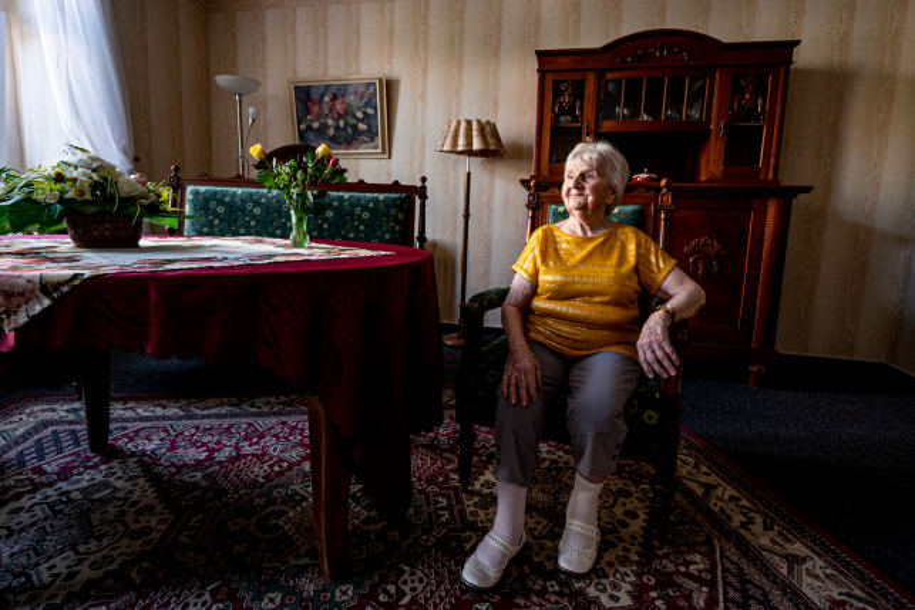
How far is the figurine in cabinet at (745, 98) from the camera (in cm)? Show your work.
Opposite edges: (747, 75), (747, 122)
Physical size ≈ 29.7 cm
Size in the image = 122 - 75 = 47 px
Focal length ≈ 510 px
Distance = focal length * physical size / size in the image = 510 * 29.7 / 47 = 322.3 cm
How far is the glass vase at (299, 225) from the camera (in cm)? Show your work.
Opposite edges: (299, 210), (299, 247)
Physical size ≈ 12.2 cm
Size in the image = 247 - 210 = 37 px
Distance = focal length * physical size / size in the image = 510 * 12.2 / 37 = 168.2 cm
